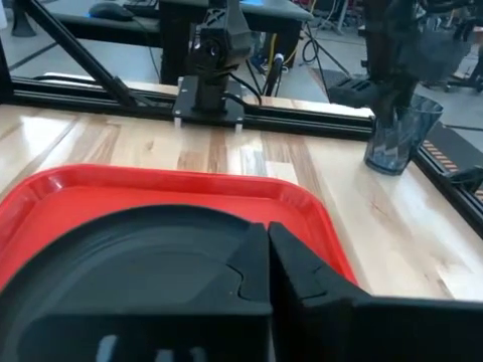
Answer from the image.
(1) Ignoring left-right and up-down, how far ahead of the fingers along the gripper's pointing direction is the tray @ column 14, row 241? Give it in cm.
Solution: approximately 18.2 centimeters
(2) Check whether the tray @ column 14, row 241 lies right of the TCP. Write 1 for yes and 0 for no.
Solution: 0
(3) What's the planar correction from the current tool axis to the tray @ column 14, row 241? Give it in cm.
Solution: left: 22.1 centimeters, down: 11.0 centimeters
